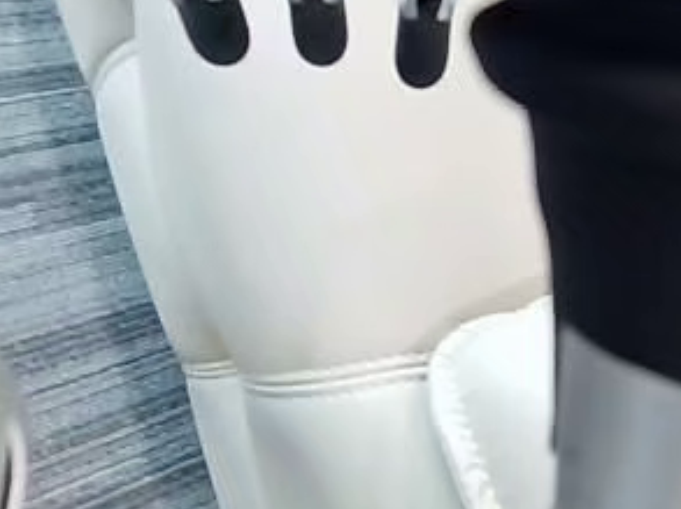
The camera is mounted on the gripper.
Q: Is the separation between the point at (156,389) and the camera under 950 mm? Answer yes or no.
A: yes
Q: Tell me the distance from the viewpoint to the point at (54,240). Use millimetres.
A: From the lens, the point at (54,240) is about 620 mm away.
Q: Straight-line distance, the point at (156,389) to the point at (54,240)? Use millimetres.
A: The estimated distance from the point at (54,240) to the point at (156,389) is 151 mm.
